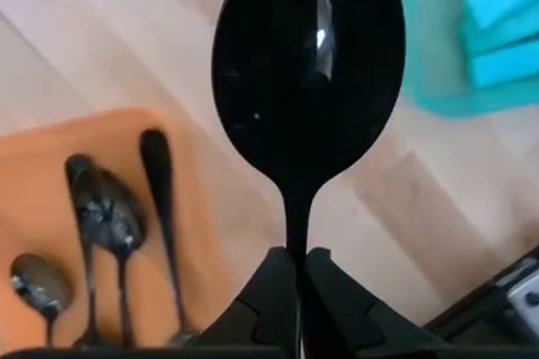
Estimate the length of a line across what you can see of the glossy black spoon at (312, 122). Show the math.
Actual size ≈ 3.7 cm
Opposite edges: (222, 122), (385, 122)
Size in pixels = 385 - 222 = 163 px
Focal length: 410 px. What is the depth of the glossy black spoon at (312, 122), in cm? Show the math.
Depth = focal length × actual size / size in pixels = 410 × 3.7 / 163 = 9.3 cm
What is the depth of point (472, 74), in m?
0.23
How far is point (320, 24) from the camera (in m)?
0.09
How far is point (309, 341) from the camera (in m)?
0.09
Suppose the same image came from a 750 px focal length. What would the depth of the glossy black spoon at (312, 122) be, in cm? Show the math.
Depth = focal length × actual size / size in pixels = 750 × 3.7 / 163 = 17.0 cm
